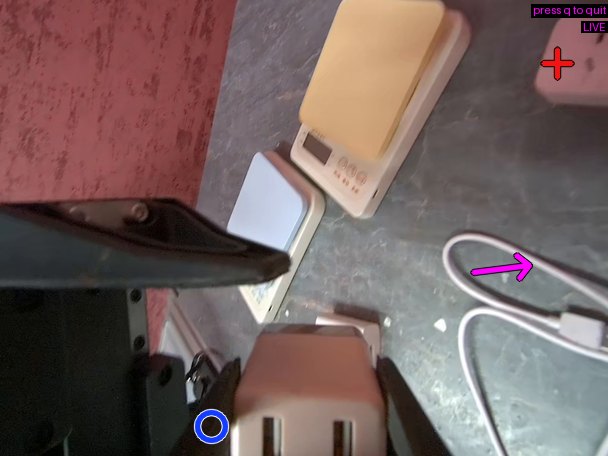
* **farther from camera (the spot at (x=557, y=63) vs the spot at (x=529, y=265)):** The spot at (x=529, y=265)
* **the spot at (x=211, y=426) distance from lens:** 7.1 cm
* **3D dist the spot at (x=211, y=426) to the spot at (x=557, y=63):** 24.0 cm
